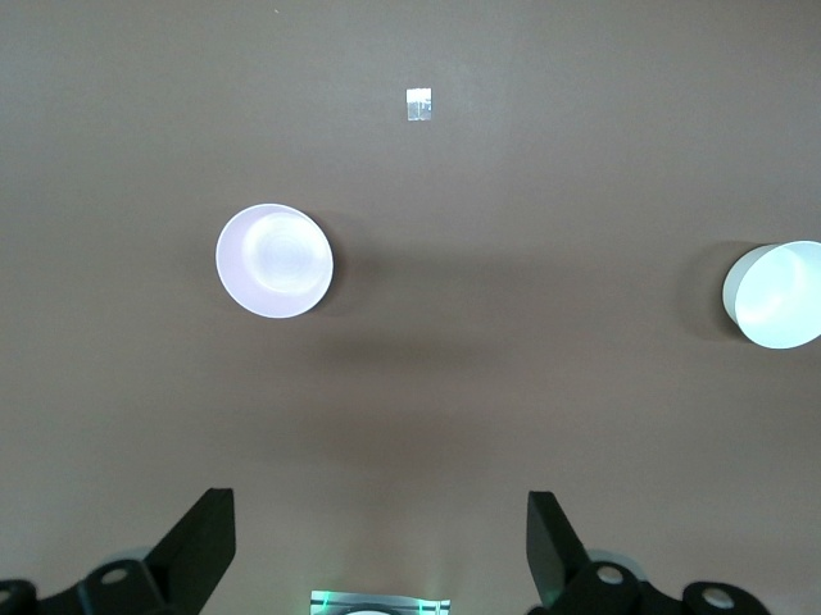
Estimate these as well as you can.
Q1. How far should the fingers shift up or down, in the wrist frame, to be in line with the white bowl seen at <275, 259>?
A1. The up/down move of the end effector in its own frame that lines it up with the white bowl seen at <275, 259> is 3.4 inches up.

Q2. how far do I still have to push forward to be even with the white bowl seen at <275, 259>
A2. Moving straight along its axis, the tool tip reaches the level of the white bowl seen at <275, 259> after 15.6 inches.

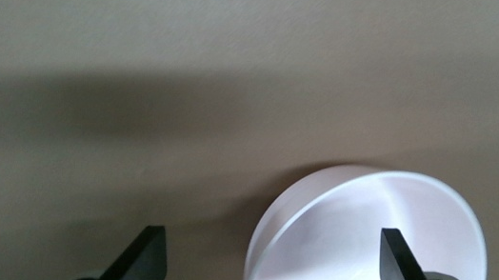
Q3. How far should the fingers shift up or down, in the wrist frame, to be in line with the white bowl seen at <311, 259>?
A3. The up/down move of the end effector in its own frame that lines it up with the white bowl is 1.1 inches down.

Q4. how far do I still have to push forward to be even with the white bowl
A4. Moving straight along its axis, the tool tip reaches the level of the white bowl after 1.2 inches.

